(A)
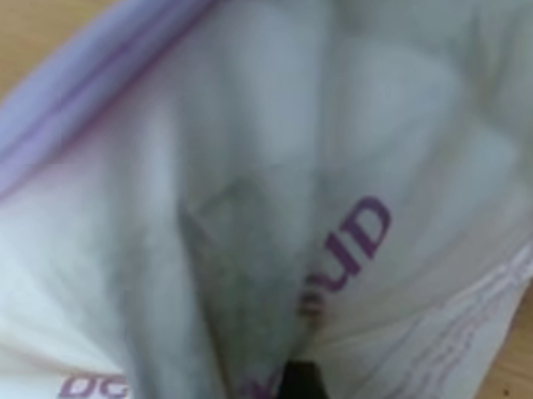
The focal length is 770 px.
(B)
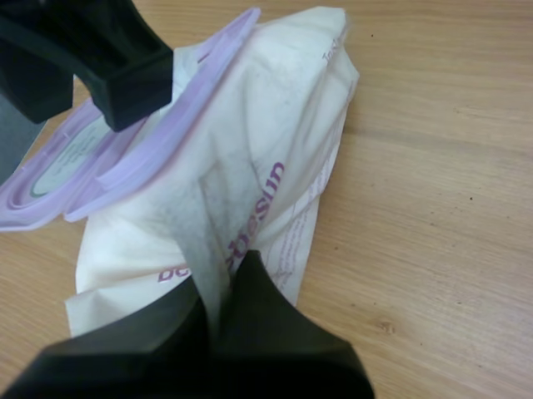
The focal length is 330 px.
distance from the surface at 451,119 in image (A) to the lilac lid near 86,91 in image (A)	6.0 cm.
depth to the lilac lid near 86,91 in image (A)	11.2 cm.
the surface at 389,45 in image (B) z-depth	21.3 cm.
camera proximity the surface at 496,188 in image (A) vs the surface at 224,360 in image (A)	The surface at 224,360 in image (A).
